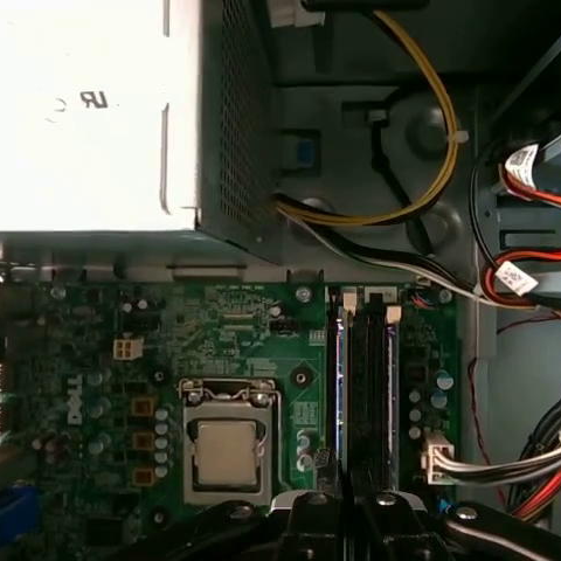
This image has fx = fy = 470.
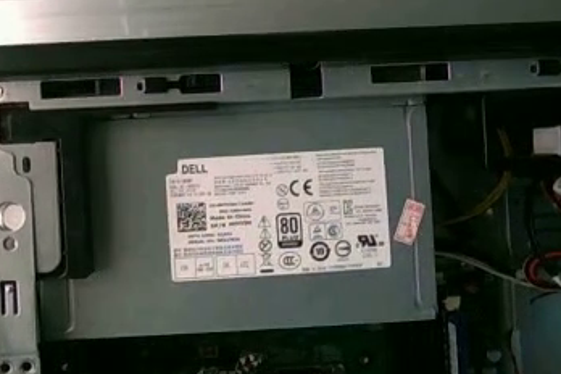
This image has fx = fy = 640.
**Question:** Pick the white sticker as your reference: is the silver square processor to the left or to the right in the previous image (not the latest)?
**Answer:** left

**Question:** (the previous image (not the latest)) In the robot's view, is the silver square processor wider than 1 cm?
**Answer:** Yes.

